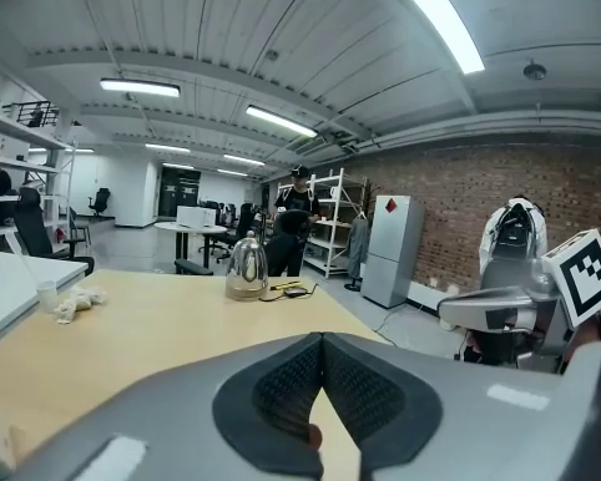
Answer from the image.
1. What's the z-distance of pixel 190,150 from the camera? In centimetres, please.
Around 452.1 centimetres.
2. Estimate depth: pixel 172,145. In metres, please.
It's about 4.237 metres away.
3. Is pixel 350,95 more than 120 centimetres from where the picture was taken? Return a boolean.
True
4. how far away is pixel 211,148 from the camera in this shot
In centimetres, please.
Pixel 211,148 sits about 473.1 centimetres away.
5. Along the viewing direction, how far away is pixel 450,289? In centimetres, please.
Roughly 197.0 centimetres.
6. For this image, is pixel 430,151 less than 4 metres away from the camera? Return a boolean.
True
